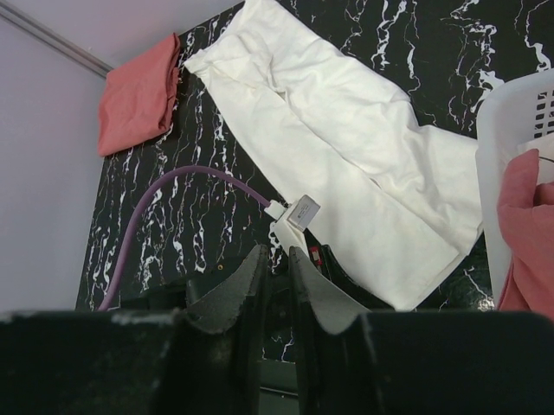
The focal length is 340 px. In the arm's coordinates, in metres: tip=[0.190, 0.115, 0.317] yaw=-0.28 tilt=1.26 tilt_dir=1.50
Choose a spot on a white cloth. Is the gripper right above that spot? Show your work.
White cloth: at (330, 130)
Going straight down, the gripper lands at: (422, 298)
Error right in the picture ≈ -0.098 m
Error up in the picture ≈ 0.250 m
Picture right, in the arm's axes = (cos(yaw), sin(yaw)) = (cos(-0.28), sin(-0.28)) = (0.961, -0.276)
Picture up, in the arm's axes = (-sin(yaw), cos(yaw)) = (0.276, 0.961)
Move = error right × picture right + error up × picture up = -0.098 × (0.961, -0.276) + 0.250 × (0.276, 0.961) = (-0.025, 0.267) m
Goal = tip + move = (0.190, 0.115) + (-0.025, 0.267) = (0.165, 0.382) m
Length of the move = √((-0.025)² + 0.267²) = 0.268 m
Lined up (within 0.02 m)? 0.268 ≥ 0.02, so no
